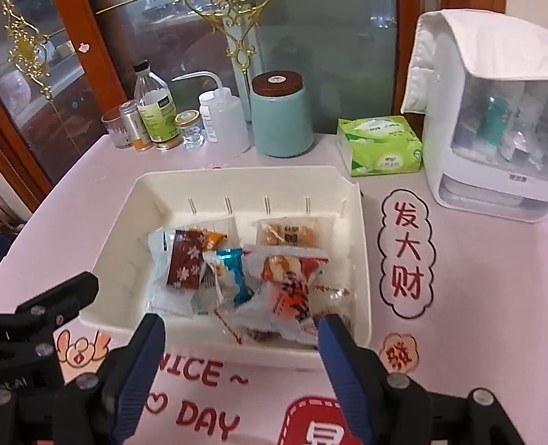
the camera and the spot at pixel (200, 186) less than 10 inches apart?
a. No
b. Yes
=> a
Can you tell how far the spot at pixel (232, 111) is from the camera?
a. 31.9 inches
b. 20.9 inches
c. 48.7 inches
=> b
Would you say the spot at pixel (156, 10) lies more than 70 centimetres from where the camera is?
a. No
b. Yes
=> a
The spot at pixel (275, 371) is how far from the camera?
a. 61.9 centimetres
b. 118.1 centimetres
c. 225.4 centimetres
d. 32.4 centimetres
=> d
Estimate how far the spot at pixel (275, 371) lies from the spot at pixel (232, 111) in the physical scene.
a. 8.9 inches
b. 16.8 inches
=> b
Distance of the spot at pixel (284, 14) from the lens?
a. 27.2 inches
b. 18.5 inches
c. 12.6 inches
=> b
